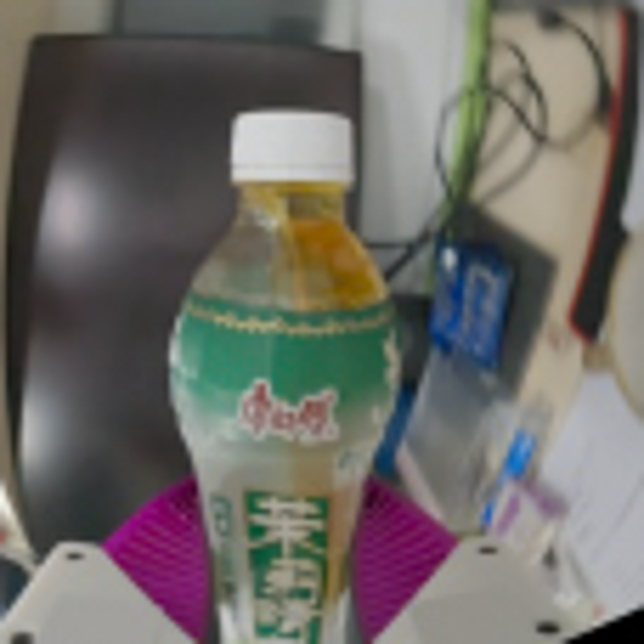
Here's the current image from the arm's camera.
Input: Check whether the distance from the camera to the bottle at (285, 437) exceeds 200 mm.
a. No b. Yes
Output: a
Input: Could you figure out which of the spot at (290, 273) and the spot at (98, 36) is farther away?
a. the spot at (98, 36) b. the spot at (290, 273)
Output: a
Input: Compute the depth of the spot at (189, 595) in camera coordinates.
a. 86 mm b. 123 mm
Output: a
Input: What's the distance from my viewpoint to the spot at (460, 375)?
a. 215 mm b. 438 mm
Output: b
